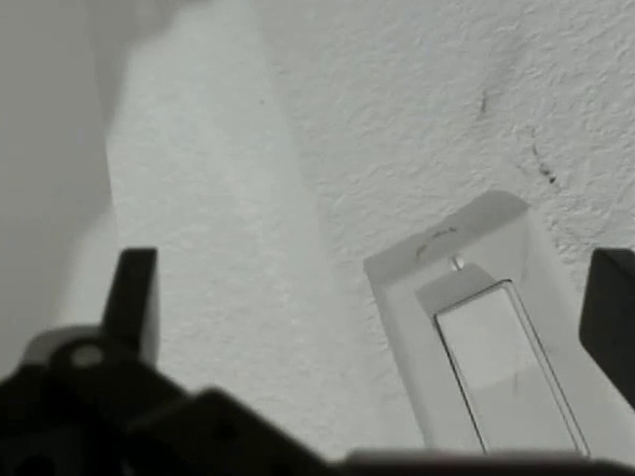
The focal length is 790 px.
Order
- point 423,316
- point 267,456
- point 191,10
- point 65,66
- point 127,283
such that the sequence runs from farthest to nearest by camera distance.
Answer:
point 191,10 > point 423,316 > point 65,66 > point 127,283 > point 267,456

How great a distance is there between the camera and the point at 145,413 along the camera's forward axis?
3.80 inches

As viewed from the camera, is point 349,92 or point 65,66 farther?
point 349,92

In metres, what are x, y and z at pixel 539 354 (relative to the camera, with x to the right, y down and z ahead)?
(0.077, 0.041, 0.295)

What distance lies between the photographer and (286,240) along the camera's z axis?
0.348 metres

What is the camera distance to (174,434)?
9.1cm

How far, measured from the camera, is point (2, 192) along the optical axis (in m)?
0.205

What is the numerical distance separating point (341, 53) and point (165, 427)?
32.1 cm

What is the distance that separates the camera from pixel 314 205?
14.76 inches

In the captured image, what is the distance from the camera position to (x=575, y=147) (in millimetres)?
312

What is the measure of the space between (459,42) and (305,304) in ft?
0.440

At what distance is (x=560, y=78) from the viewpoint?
0.323 metres

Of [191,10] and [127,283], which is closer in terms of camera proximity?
[127,283]

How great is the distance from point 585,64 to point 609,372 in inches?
7.55

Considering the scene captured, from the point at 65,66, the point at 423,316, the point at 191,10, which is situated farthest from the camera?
the point at 191,10

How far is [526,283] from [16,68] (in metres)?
0.196

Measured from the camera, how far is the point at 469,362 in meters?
0.309

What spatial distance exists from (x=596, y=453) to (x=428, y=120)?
0.151 metres

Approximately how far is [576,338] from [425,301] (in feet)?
0.197

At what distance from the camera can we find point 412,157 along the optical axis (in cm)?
35.3

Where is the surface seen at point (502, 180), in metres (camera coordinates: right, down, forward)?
(0.073, -0.023, 0.325)

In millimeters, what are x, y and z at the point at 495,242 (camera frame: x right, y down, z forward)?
(68, 1, 318)

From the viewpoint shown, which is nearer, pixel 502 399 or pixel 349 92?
pixel 502 399
